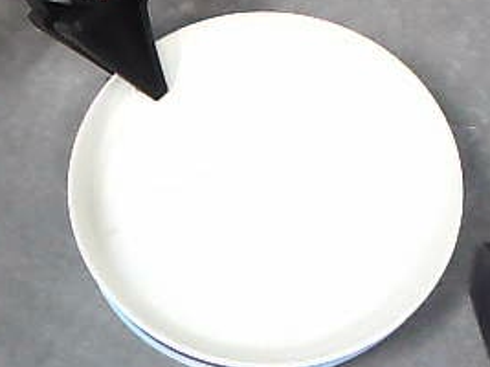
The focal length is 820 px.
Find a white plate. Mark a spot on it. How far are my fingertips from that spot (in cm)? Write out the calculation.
Where the fingertips would meet: pixel (173, 271), depth ≈ 12.3 cm
White plate: pixel (268, 211), depth ≈ 45.0 cm
Ahead = object depth − fingertip depth = 45.0 − 12.3 = 32.7 cm
Right of the fingertips ≈ 5.4 cm
Down from the fingertips ≈ 4.6 cm
Straight-line distance = √(ahead² + right² + down²) = √(32.7² + 5.4² + 4.6²) = 33.5 cm
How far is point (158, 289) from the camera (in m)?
0.435
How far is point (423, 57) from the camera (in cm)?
50.3
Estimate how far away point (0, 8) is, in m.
0.603
